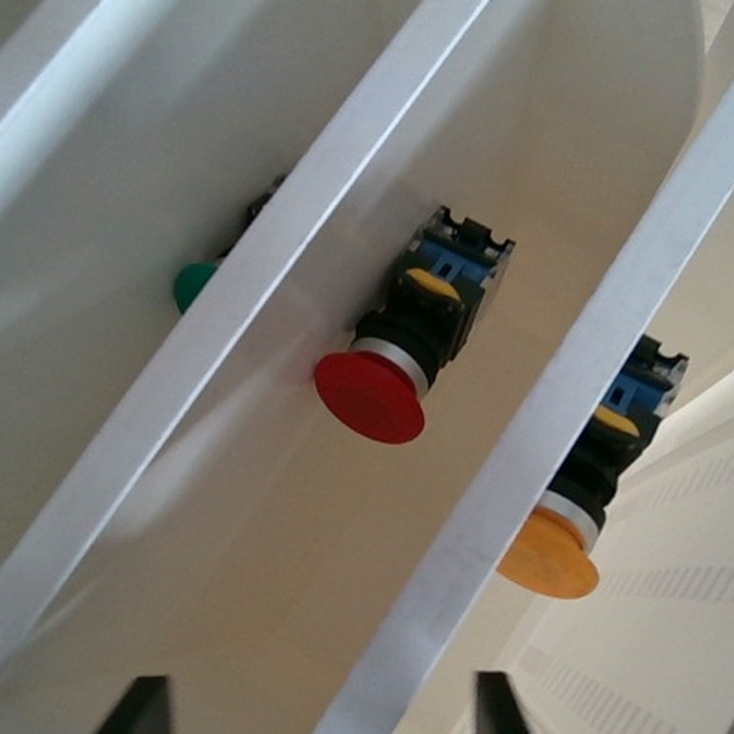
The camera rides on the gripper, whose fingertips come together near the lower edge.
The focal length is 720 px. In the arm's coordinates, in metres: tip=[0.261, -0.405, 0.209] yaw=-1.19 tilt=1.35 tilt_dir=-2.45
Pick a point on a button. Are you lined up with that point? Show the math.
Button: at (559, 524)
Spot straight below the gripper: (138, 562)
Gap right in the picture ~ 0.076 m
Gap up in the picture ~ -0.030 m (measured in the arm's xy plane; from this camera angle, the point appears above the landing spot)
Picture right, in the arm's axes = (cos(yaw), sin(yaw)) = (cos(-1.19), sin(-1.19)) = (0.372, -0.928)
Picture up, in the arm's axes = (-sin(yaw), cos(yaw)) = (0.928, 0.372)
Move = gap right * picture right + gap up * picture up = 0.076 * (0.372, -0.928) + (-0.030) * (0.928, 0.372) = (0.000, -0.082) m
Target = tip + move = (0.261, -0.405) + (0.000, -0.082) = (0.261, -0.487) m
Distance to move = sqrt(0.000**2 + (-0.082)**2) = 0.082 m
Lined up (within 0.02 m)? 0.082 >= 0.02, so no
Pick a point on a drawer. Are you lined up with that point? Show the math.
Drawer: at (583, 355)
Spot straight below the gripper: (138, 562)
Gap right in the picture ~ 0.081 m
Gap up in the picture ~ 0.053 m
Picture right, in the arm's axes = (cos(yaw), sin(yaw)) = (cos(-1.19), sin(-1.19)) = (0.372, -0.928)
Picture up, in the arm's axes = (-sin(yaw), cos(yaw)) = (0.928, 0.372)
Move = gap right * picture right + gap up * picture up = 0.081 * (0.372, -0.928) + 0.053 * (0.928, 0.372) = (0.079, -0.055) m
Target = tip + move = (0.261, -0.405) + (0.079, -0.055) = (0.340, -0.460) m
Distance to move = sqrt(0.079**2 + (-0.055)**2) = 0.096 m
Lined up (within 0.02 m)? 0.096 >= 0.02, so no
